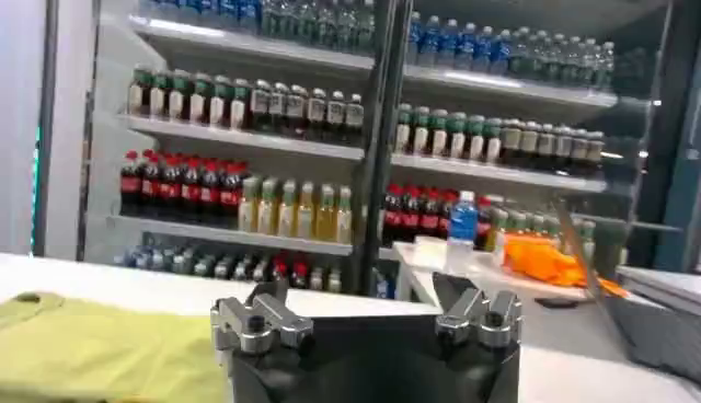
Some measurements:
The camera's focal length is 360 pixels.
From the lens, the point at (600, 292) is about 58 cm away.
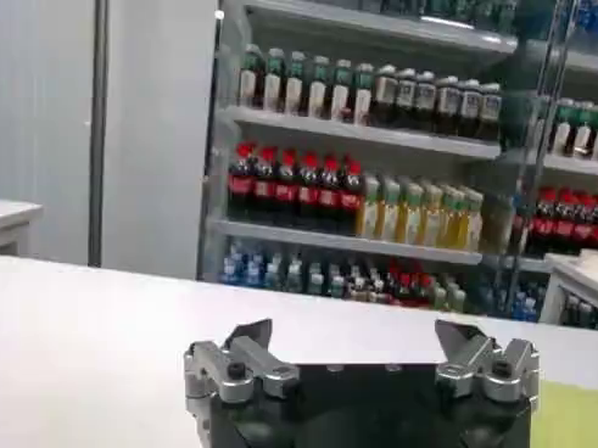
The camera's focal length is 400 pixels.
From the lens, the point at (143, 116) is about 186 cm away.
